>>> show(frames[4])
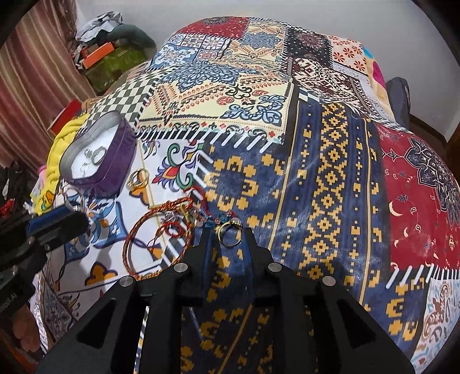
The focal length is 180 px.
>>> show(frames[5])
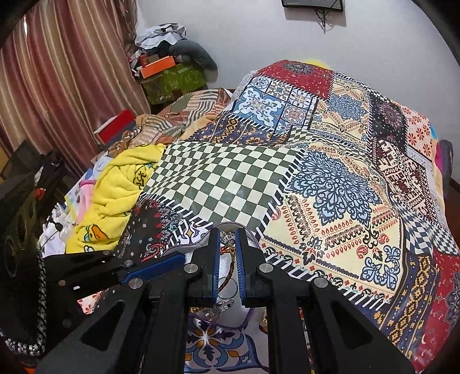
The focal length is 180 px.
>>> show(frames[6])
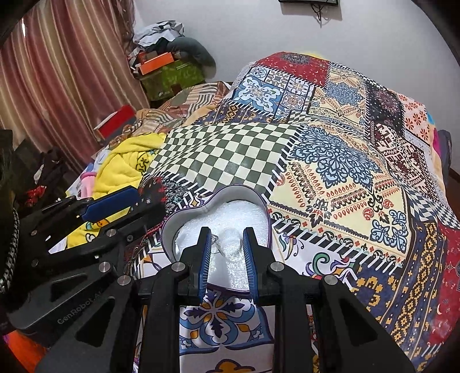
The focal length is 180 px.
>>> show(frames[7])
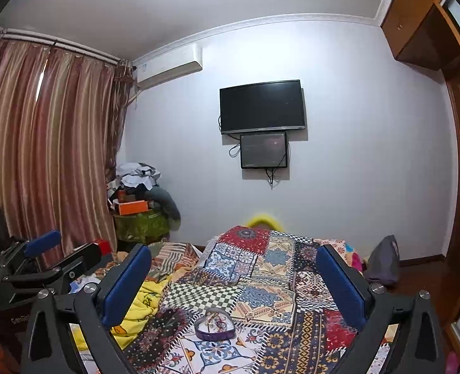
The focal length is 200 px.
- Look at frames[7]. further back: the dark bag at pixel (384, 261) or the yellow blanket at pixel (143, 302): The dark bag
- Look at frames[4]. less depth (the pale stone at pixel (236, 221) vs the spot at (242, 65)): The pale stone at pixel (236, 221)
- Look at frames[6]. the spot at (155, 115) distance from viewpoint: 788 mm
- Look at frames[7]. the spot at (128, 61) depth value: 1918 mm
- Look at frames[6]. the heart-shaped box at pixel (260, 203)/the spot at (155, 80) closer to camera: The heart-shaped box at pixel (260, 203)
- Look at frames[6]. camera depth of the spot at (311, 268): 139 mm
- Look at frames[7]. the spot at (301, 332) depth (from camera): 360 mm
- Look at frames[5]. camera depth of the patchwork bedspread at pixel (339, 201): 165 mm
